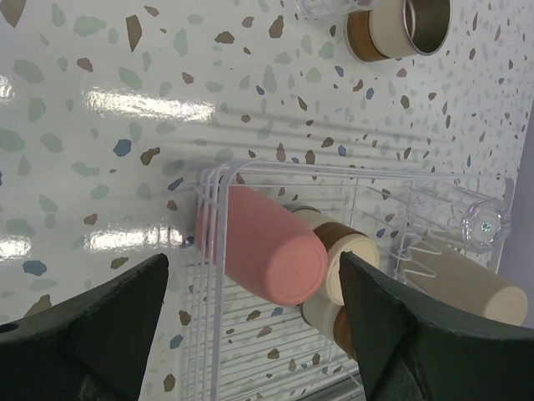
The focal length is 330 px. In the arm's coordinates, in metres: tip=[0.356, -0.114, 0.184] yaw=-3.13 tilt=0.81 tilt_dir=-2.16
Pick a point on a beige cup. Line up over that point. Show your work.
Beige cup: pixel (464, 284)
Going straight down, the gripper lands at: (162, 197)
Offset right in the image ≈ 0.300 m
Offset up in the image ≈ -0.109 m
Image right, in the arm's axes = (cos(yaw), sin(yaw)) = (cos(-3.13), sin(-3.13)) = (-1.000, -0.012)
Image up, in the arm's axes = (-sin(yaw), cos(yaw)) = (0.012, -1.000)
Move = offset right × image right + offset up × image up = 0.300 × (-1.000, -0.012) + (-0.109) × (0.012, -1.000) = (-0.301, 0.105) m
Target = tip + move = (0.356, -0.114) + (-0.301, 0.105) = (0.055, -0.009) m
Distance to move = √((-0.301)² + 0.105²) = 0.319 m
Lined up before moving (within 0.02 m)? 0.319 ≥ 0.02, so no
